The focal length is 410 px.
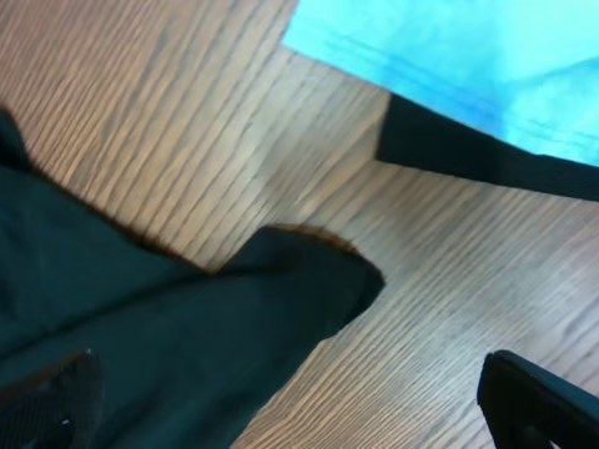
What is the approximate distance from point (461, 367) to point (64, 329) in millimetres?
268

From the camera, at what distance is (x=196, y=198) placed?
245 millimetres

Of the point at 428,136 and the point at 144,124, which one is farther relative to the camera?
the point at 144,124

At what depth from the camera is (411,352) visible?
0.25 m

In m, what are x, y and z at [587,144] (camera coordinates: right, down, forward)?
(0.144, -0.040, 0.204)

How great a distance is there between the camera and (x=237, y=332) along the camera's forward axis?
261 millimetres

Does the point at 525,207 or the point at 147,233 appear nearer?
the point at 525,207

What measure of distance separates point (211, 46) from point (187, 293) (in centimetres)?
14.9

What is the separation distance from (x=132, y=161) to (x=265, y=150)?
83 mm

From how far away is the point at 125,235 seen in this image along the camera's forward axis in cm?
25.8

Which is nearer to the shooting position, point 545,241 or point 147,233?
point 545,241

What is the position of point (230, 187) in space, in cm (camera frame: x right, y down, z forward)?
(-4.1, -2.2, 24.1)

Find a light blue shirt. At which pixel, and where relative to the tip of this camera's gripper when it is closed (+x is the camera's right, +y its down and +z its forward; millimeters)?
[494, 69], offset (99, -112, 107)

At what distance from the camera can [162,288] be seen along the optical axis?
264 millimetres

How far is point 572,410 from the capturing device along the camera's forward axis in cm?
6.7

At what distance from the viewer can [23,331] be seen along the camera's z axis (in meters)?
0.28

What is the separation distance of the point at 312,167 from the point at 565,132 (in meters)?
0.13

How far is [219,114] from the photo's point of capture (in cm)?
23.0
